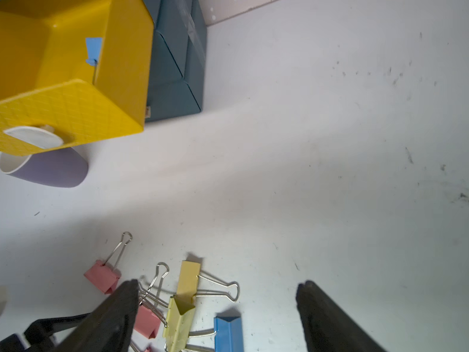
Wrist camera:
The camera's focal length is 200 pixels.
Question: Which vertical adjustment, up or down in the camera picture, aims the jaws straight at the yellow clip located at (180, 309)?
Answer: down

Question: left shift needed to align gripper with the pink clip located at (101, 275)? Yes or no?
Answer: yes

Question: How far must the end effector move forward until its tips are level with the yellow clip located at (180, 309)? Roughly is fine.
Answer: ~8 centimeters

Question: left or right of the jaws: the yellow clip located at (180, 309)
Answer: left

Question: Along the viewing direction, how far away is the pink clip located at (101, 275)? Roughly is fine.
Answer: ~30 centimeters

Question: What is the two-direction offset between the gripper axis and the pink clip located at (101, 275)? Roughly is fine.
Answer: left 17 centimeters / down 17 centimeters

